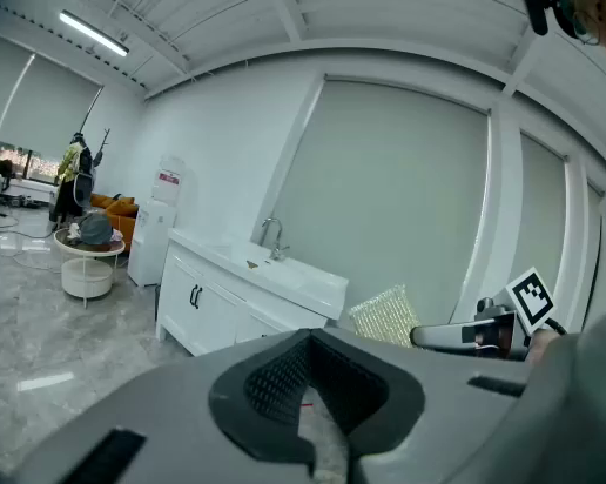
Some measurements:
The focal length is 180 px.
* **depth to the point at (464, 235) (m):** 1.0
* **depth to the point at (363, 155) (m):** 1.3
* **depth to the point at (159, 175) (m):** 1.4
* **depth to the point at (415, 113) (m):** 1.2
